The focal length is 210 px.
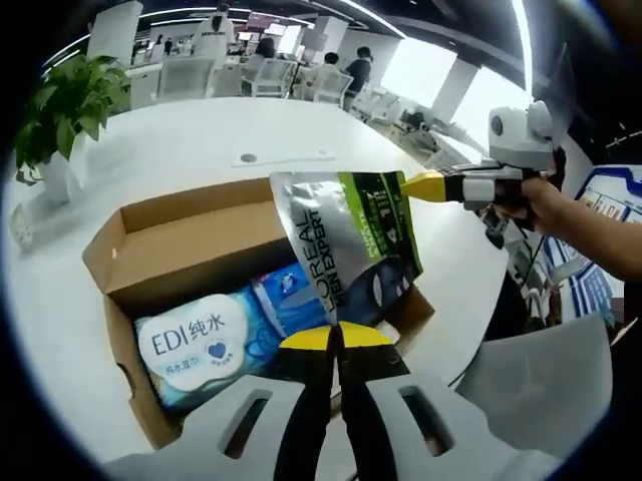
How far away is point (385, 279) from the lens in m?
0.17

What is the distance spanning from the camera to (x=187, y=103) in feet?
1.94

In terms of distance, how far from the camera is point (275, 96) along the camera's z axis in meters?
2.35

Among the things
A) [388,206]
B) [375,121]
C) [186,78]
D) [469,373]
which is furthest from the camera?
[375,121]

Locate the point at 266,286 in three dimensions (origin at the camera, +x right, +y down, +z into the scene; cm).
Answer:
(-6.6, 5.4, 20.4)

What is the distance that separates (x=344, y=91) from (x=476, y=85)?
334.1 cm

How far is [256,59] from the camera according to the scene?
1815 mm

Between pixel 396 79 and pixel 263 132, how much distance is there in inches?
211.62

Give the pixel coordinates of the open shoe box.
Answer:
(182, 250)

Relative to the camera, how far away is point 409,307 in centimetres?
22.0

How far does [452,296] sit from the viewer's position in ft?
1.16

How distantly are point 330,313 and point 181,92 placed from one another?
74.31 inches

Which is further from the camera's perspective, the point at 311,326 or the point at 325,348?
the point at 311,326

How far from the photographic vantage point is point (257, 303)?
0.603 feet

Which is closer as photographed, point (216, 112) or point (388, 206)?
point (388, 206)

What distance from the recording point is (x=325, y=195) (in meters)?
0.14

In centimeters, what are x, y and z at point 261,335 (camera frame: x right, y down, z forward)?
(-6.0, 8.9, 16.2)

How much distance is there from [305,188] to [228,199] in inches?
8.69
